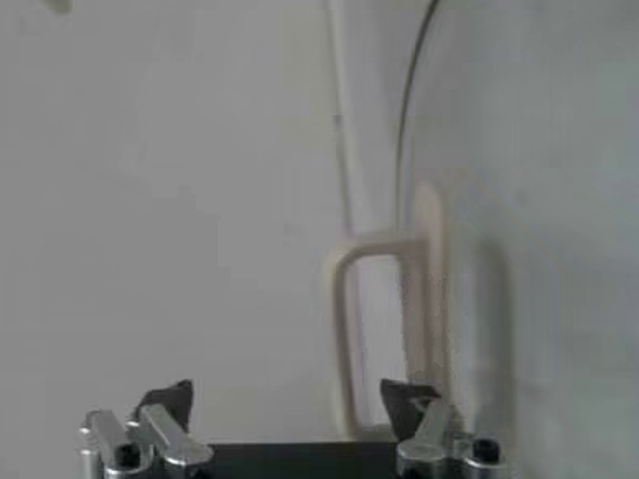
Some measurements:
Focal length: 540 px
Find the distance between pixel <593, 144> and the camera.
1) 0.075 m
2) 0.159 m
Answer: 2)
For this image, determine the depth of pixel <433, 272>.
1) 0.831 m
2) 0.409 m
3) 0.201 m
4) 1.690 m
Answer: 3)
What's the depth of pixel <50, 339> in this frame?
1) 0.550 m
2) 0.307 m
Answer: 1)
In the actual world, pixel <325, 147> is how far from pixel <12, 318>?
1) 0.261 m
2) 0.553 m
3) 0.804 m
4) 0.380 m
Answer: 4)
